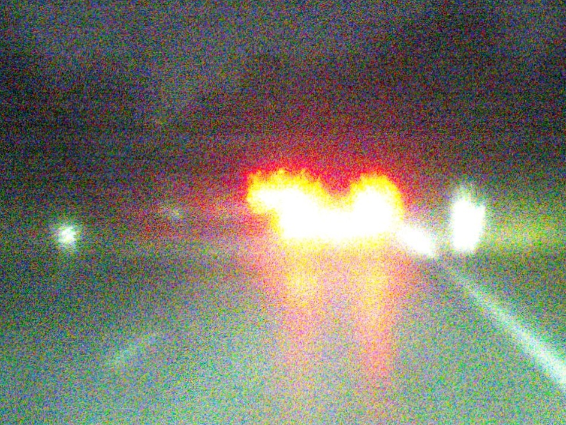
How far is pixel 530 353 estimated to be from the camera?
59.7 feet

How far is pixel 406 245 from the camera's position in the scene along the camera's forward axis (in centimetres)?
3660

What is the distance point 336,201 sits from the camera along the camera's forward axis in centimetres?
3646

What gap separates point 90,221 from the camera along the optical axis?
48701 mm

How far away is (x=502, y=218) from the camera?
4886 cm

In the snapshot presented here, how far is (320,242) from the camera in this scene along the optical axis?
120 feet

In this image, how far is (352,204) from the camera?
36.4 m
